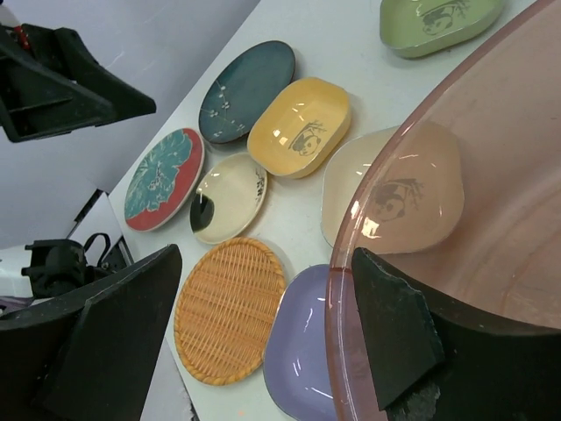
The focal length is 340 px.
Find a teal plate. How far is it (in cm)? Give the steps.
Position in the image: (246, 90)
Edges: (204, 138), (285, 43)
Size in pixels = √((285 - 204)² + (138 - 43)²) = 125 px
True size ≈ 21.4 cm
Depth = focal length × true size / size in pixels = 340 × 21.4 / 125 = 58.2 cm
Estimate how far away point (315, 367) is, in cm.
34.3
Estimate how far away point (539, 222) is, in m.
0.287
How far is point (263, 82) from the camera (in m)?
0.600
